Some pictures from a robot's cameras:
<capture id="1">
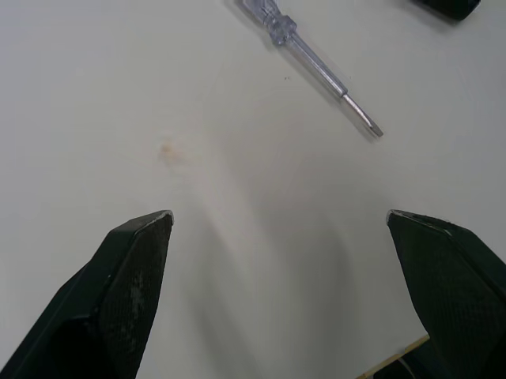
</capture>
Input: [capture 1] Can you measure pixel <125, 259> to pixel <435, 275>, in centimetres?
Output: approx. 7.2 cm
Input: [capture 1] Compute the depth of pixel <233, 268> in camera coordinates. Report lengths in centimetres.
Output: approx. 13.9 cm
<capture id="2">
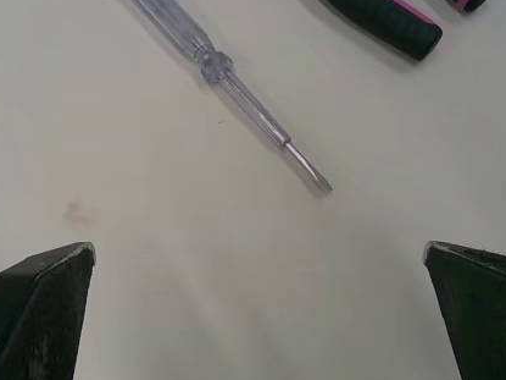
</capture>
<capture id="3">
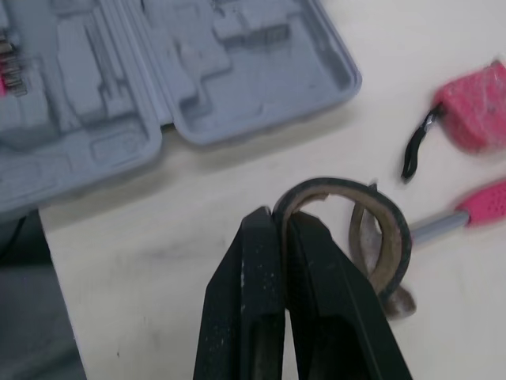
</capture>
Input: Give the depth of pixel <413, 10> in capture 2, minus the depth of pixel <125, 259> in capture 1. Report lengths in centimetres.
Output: 12.8 cm
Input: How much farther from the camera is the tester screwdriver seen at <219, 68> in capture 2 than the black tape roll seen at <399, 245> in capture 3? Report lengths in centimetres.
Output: 10.6 cm
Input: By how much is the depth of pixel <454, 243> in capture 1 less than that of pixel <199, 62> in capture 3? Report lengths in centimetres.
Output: 12.9 cm
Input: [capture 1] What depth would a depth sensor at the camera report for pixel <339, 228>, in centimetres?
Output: approx. 13.6 cm
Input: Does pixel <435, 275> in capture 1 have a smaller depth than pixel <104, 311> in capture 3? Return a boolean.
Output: true
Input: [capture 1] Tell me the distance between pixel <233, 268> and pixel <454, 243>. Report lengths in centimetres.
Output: approx. 9.1 cm
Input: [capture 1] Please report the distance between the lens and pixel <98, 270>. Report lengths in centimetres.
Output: approx. 6.2 cm
